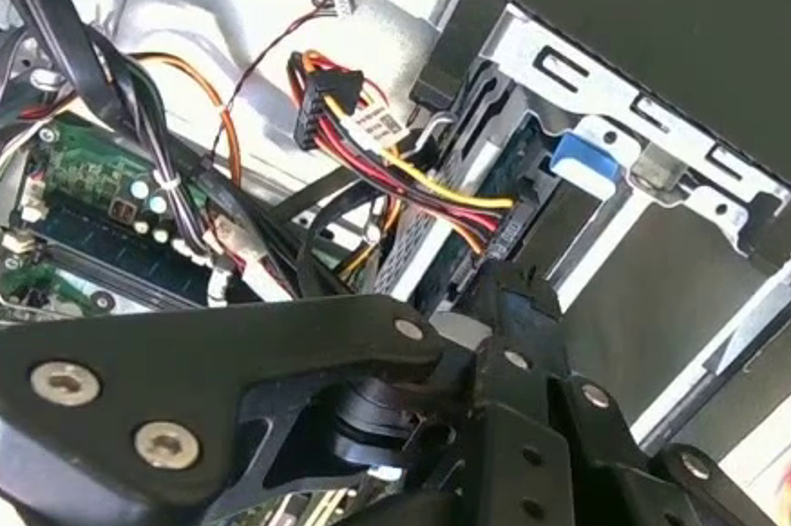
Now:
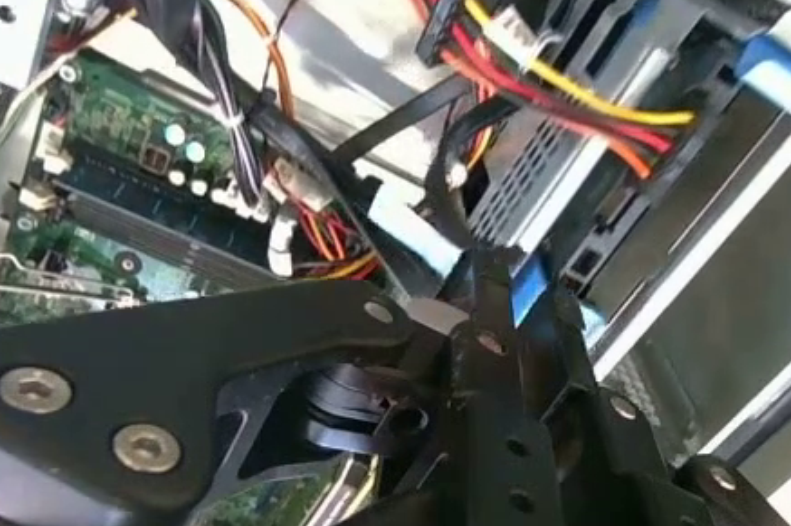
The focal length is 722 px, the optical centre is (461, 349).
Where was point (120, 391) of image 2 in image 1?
on the gripper
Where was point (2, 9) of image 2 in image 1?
out of view
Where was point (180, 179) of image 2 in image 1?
[144, 229]
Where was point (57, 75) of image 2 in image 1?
[36, 136]
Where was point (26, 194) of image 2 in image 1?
[8, 239]
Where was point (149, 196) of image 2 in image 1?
[116, 243]
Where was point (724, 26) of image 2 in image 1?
[542, 124]
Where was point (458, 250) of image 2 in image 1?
hidden
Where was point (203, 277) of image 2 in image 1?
hidden
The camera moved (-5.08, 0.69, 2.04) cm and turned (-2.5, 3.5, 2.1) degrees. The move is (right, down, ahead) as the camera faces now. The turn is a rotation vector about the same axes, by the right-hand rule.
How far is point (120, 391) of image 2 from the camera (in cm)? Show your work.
Match in image 1: it moves with the camera, so can't triangulate
Depth by eye ≈ 7.4 cm
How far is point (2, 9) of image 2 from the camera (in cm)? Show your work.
Match in image 1: out of view, so can't triangulate
Depth by eye ≈ 13.4 cm
